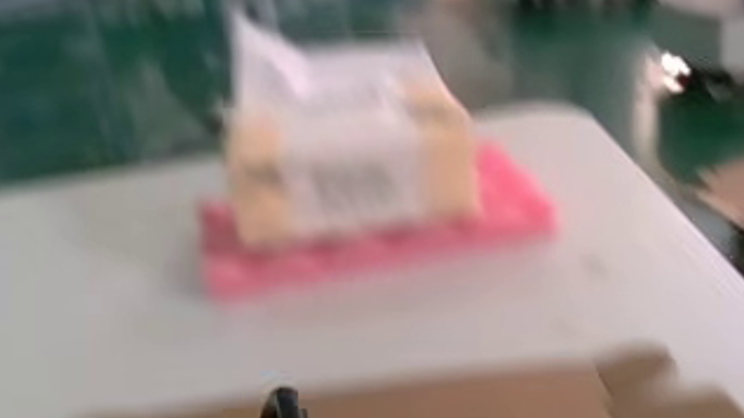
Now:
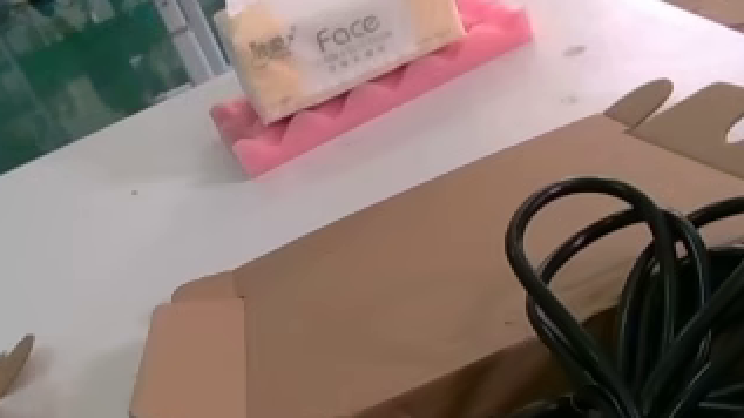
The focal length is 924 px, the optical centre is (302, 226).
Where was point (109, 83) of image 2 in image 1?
[181, 76]
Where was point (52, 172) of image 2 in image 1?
[32, 212]
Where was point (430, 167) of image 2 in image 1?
[391, 360]
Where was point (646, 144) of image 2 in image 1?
out of view
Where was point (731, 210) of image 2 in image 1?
out of view
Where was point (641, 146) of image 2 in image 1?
out of view
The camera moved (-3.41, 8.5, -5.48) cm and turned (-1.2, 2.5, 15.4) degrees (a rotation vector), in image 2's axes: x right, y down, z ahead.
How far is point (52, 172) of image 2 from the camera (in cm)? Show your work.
In image 1: (32, 212)
Lens distortion: small
Corrected for the turn = (32, 212) rotated by (1.2, -2.5, -15.4) degrees = (-8, 271)
Disparity in y = 271 - 172 = 99 px
Pixels from centre = 271 - 226 = 45 px
Depth = (focal length · move down - pixels from centre · move ahead) / disparity = (924 · 8.5 - 45 · (-5.48)) / 99 = (7854 - (-246.6)) / 99 = 8100.6 / 99 = 81.8 cm
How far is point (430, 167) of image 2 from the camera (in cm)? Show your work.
In image 1: (391, 360)
Lens distortion: small
Corrected for the turn = (391, 360) rotated by (1.2, -2.5, -15.4) degrees = (380, 317)
Disparity in y = 317 - 167 = 150 px
Pixels from centre = 317 - 226 = 91 px
Depth = (focal length · move down - pixels from centre · move ahead) / disparity = (924 · 8.5 - 91 · (-5.48)) / 150 = (7854 - (-498.68)) / 150 = 8352.68 / 150 = 55.7 cm
